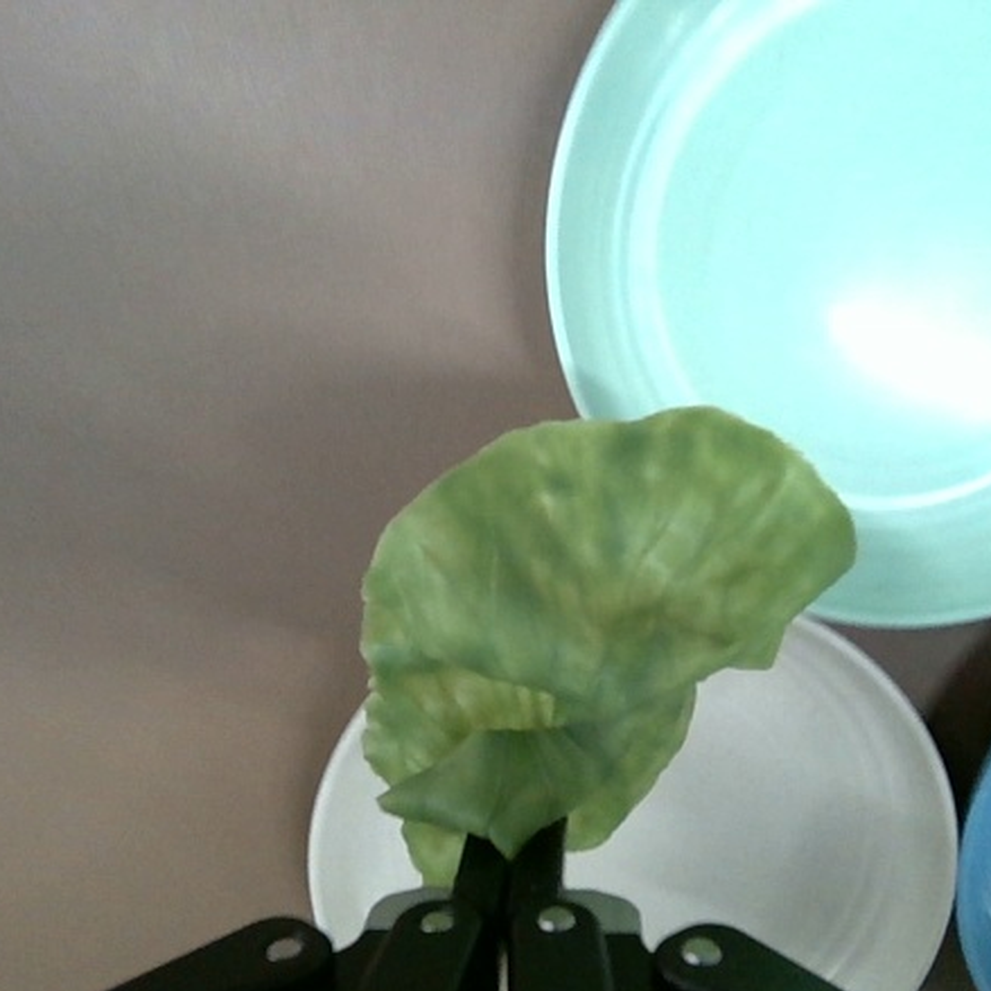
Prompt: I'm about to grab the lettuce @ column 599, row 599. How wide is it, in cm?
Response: I'd say 6.5 centimeters.

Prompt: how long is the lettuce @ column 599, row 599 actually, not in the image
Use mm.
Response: I'd guess 91 millimeters.

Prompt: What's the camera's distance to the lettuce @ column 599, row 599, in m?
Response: Estimated at 0.148 meters.

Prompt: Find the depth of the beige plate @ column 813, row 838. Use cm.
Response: 28.2 centimeters from the camera.

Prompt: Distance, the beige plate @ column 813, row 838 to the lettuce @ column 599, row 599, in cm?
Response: Around 17.4 centimeters.

